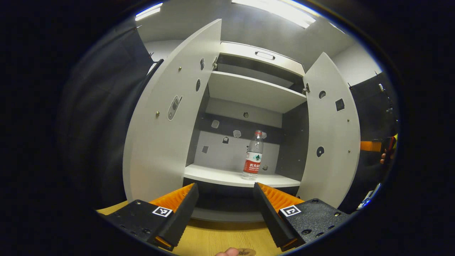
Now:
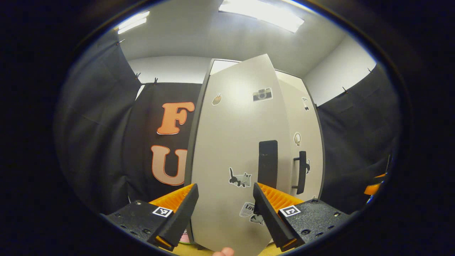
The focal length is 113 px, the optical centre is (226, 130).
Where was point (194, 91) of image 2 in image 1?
hidden
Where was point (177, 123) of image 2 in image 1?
hidden
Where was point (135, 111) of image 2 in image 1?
[146, 84]
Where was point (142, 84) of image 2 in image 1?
[154, 62]
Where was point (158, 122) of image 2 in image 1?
hidden
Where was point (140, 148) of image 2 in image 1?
hidden
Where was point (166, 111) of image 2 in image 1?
hidden
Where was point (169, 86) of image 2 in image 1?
hidden
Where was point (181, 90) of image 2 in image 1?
hidden
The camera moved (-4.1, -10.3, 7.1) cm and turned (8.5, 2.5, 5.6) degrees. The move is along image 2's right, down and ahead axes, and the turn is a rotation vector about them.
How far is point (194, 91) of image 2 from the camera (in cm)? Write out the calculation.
Match in image 1: hidden, so can't triangulate
Estimated depth ≈ 88.8 cm
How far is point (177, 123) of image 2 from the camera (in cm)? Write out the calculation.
Match in image 1: hidden, so can't triangulate
Estimated depth ≈ 80.8 cm
